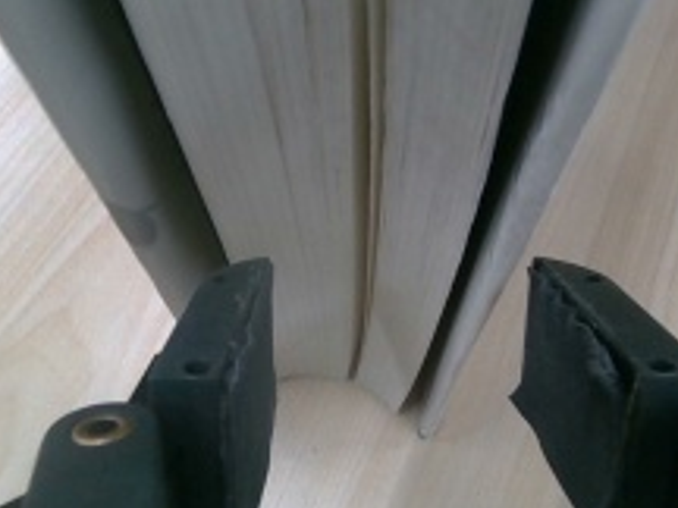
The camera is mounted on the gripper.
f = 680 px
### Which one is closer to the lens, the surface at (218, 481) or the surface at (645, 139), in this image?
surface at (218, 481)

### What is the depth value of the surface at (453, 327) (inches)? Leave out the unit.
6.2

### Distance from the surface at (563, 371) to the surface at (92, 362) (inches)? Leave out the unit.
6.4

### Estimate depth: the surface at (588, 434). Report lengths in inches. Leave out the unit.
3.3

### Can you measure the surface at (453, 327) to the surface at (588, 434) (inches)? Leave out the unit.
3.0

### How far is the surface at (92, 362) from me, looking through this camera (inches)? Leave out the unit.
8.4

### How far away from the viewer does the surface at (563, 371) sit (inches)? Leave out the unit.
3.5

